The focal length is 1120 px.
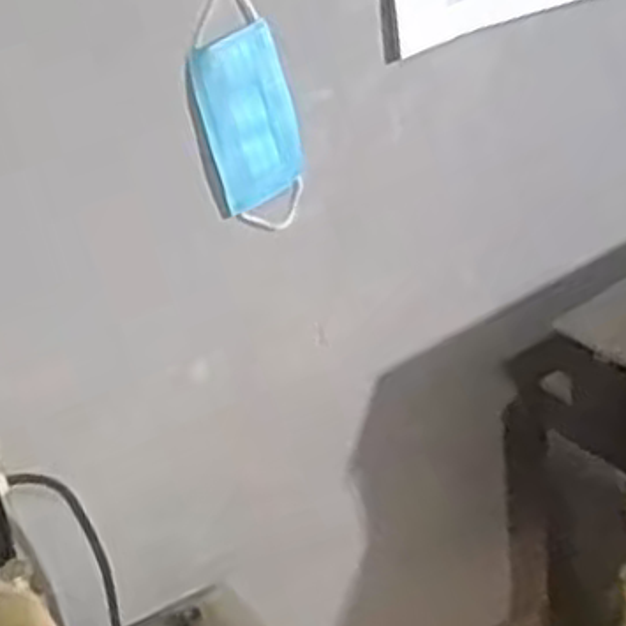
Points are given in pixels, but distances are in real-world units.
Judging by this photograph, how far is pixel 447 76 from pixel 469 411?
780mm

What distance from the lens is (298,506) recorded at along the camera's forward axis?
49.65 inches

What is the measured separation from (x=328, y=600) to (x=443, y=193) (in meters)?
0.477

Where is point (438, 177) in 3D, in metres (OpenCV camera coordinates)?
(0.140, -0.154, 1.257)

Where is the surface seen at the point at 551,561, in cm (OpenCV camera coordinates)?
(28.0, 29.0, 137.9)

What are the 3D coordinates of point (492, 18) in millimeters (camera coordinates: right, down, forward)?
(191, -313, 1177)

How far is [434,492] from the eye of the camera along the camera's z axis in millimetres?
1946

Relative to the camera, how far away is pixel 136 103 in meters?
0.987

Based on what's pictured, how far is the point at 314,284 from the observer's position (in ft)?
3.954

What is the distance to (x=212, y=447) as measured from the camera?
1.170m

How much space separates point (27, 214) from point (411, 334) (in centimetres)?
52.2

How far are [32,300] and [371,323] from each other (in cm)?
42.9

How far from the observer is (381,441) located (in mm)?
1976

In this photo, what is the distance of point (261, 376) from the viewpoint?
3.902ft

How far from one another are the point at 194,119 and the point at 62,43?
0.154 meters

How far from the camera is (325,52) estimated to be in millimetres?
1088

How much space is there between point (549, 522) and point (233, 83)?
669mm

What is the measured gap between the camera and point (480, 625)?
195.7cm
